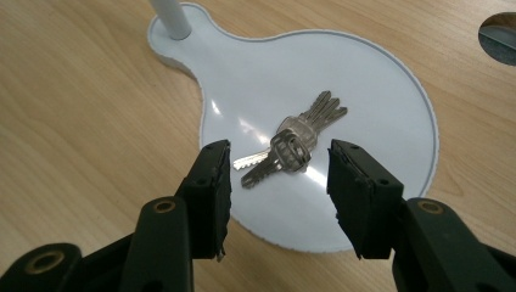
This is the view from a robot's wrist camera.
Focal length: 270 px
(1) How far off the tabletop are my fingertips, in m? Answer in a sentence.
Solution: To bring its tips level with the tabletop, the hand must descend 0.088 m.
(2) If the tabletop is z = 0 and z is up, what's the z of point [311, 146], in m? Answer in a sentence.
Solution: Point [311, 146] is 0.017 m above the tabletop.
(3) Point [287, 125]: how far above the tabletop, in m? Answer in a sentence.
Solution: Measured up from the tabletop, point [287, 125] is at 0.019 m.
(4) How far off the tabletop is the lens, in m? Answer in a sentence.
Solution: The lens's height over the tabletop is 0.198 m.
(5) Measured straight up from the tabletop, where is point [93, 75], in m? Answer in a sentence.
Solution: Measured up from the tabletop, point [93, 75] is at 0.000 m.
